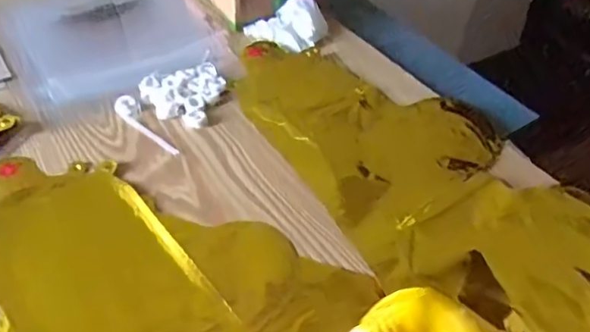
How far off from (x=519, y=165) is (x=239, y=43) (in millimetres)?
333

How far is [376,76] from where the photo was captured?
60.4 centimetres

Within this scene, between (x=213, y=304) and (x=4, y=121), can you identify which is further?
(x=4, y=121)

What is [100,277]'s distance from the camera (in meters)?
0.397

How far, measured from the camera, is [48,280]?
391mm

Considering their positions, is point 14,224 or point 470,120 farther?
point 470,120

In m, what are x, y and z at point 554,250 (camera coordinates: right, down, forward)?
(0.211, 0.069, 0.441)

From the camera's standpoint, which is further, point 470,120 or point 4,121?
point 470,120

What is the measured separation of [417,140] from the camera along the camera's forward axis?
0.530 m

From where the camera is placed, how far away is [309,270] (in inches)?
16.23

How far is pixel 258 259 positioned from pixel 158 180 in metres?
0.121

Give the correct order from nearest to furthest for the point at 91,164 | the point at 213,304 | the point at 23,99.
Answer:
the point at 213,304 → the point at 91,164 → the point at 23,99

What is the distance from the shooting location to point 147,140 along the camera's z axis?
1.664ft

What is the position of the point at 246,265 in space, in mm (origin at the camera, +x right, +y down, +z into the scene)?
(-37, 76, 412)

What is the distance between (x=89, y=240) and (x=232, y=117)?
187mm

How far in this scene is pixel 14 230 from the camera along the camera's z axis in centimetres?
41.6

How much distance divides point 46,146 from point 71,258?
0.132 m

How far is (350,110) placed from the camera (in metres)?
0.545

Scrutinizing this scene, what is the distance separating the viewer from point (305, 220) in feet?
1.473

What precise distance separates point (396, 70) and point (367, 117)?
9.7 cm

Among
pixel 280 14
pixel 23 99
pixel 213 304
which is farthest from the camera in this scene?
pixel 280 14

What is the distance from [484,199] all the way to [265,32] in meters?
0.323

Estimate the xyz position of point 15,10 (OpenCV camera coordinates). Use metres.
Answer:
(-0.335, -0.186, 0.643)
